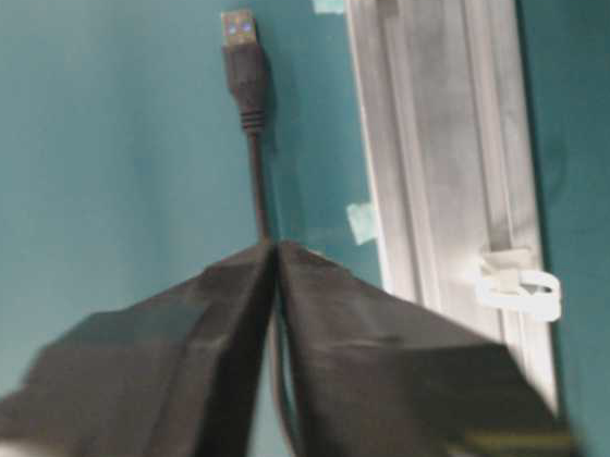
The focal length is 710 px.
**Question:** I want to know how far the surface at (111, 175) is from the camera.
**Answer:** Approximately 29.9 cm

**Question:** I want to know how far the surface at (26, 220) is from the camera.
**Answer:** Approximately 30.4 cm

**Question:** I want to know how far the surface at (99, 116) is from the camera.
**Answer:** Approximately 29.5 cm

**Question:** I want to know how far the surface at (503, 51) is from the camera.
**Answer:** Approximately 25.9 cm

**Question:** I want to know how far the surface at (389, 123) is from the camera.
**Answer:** Approximately 26.4 cm

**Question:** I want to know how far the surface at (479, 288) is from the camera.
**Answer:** Approximately 27.1 cm

